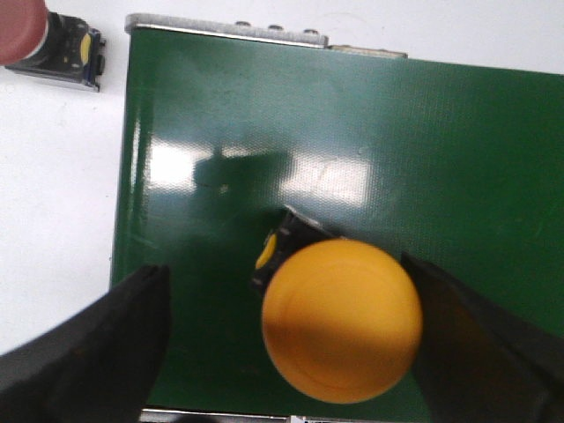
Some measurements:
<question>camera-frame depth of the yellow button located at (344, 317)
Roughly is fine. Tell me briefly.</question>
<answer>Maybe 11 centimetres.</answer>
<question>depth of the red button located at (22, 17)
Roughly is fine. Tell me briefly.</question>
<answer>Maybe 16 centimetres.</answer>
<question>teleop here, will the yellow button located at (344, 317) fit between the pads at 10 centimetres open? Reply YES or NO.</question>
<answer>YES</answer>
